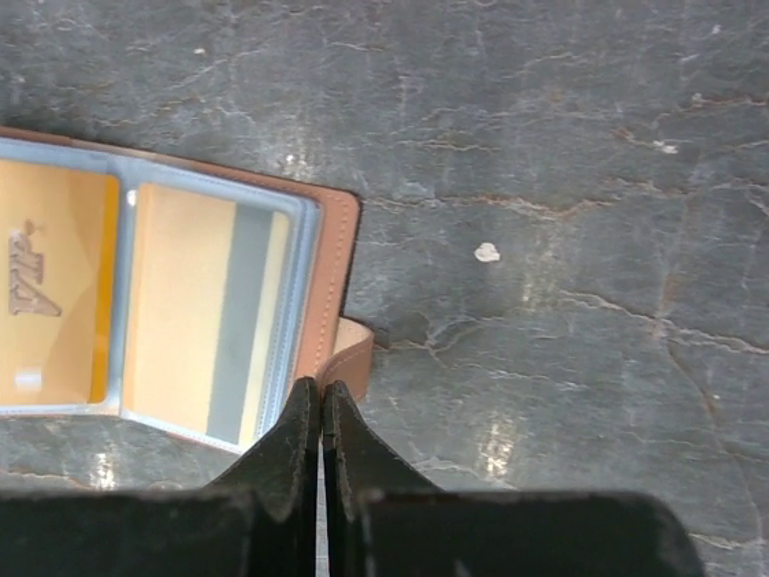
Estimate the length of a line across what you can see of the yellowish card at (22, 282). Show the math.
True span ≈ 8.3 cm
Opposite edges: (22, 163), (22, 404)
Span in pixels = 404 - 163 = 241 px
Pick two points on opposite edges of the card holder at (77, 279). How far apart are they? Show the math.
True span ≈ 9.7 cm
Opposite edges: (82, 411), (110, 152)
Span in pixels = √((110 - 82)² + (411 - 152)²) = 261 px
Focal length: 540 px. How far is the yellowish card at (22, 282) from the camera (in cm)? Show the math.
Depth = focal length × true span / span in pixels = 540 × 8.3 / 241 = 18.6 cm
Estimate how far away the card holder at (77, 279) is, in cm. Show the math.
Depth = focal length × true span / span in pixels = 540 × 9.7 / 261 = 20.1 cm
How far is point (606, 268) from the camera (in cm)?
16.1
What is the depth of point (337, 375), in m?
0.184
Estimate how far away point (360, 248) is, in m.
0.177
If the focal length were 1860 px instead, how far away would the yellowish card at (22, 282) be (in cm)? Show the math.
Depth = focal length × true span / span in pixels = 1860 × 8.3 / 241 = 64.1 cm
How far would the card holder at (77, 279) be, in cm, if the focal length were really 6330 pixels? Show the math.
Depth = focal length × true span / span in pixels = 6330 × 9.7 / 261 = 235.3 cm
